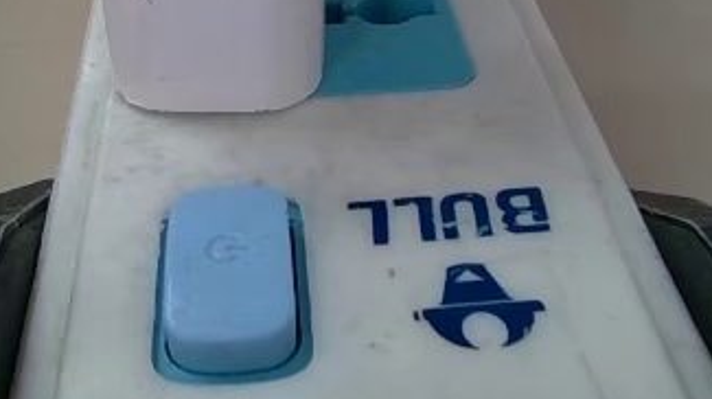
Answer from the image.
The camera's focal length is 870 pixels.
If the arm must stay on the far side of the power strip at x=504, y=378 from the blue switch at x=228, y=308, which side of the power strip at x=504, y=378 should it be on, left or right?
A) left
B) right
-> B) right
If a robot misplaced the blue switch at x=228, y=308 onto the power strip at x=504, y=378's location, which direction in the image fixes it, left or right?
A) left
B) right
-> A) left
